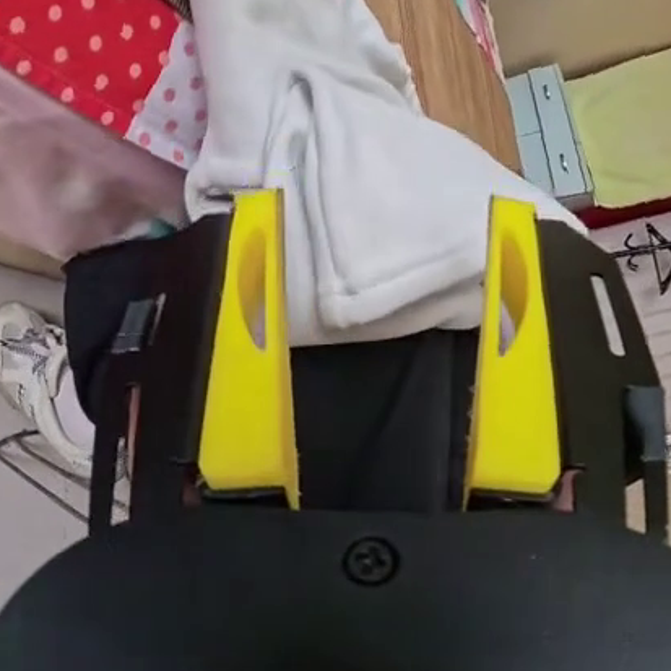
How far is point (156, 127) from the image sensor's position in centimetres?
30.7

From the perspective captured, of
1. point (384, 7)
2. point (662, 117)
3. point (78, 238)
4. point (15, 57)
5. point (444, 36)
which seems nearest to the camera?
point (15, 57)

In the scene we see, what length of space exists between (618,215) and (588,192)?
37.9 centimetres

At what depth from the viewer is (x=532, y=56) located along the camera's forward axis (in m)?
2.547

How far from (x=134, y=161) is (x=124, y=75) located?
0.076 m

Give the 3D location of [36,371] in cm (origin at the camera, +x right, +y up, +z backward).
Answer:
(-48.1, -8.4, -67.7)

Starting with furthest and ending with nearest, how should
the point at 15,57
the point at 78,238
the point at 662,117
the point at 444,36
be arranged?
the point at 662,117 > the point at 444,36 > the point at 78,238 > the point at 15,57

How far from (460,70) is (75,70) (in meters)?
1.117

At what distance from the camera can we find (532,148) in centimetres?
266.8

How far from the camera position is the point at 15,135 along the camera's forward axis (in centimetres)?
26.8

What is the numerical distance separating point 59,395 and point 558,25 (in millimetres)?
3166

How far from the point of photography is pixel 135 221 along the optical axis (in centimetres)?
43.7

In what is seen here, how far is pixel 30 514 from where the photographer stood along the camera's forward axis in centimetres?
82.4

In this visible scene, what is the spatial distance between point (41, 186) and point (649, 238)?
11.331 ft

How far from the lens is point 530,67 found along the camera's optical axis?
2.677m

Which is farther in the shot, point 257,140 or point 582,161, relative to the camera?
point 582,161

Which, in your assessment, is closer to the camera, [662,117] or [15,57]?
[15,57]

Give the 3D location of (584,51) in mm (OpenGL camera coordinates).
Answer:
(1727, 1893, -2432)

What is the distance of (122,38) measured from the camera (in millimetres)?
246

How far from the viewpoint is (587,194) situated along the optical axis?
2.569 meters

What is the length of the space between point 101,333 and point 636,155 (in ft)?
10.455

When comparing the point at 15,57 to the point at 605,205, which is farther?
the point at 605,205

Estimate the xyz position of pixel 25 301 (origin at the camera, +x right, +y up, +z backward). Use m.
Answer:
(-0.620, 0.030, -0.819)
